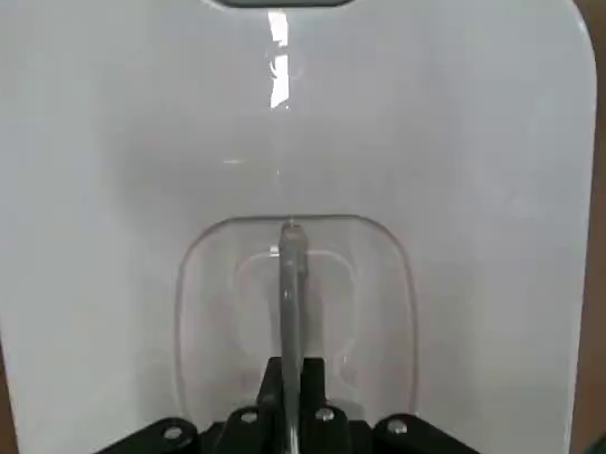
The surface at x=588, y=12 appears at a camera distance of 155 mm.
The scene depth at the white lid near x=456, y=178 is 157 mm.
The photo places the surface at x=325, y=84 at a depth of 152 mm.
